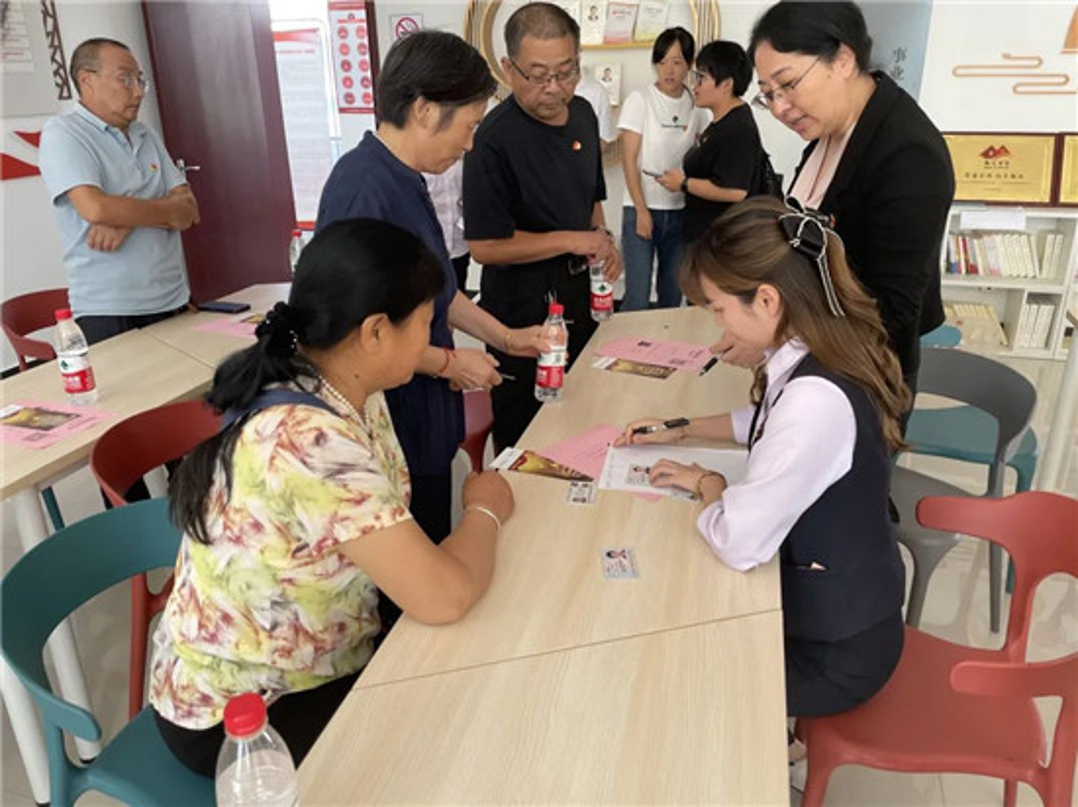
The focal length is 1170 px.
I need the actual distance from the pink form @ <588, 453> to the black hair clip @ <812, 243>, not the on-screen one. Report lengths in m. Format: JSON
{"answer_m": 0.59}
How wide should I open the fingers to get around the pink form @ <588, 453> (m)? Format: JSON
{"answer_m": 0.23}
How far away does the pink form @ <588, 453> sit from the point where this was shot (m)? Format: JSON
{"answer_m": 2.16}
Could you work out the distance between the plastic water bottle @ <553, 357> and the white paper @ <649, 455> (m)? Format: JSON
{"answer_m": 0.31}
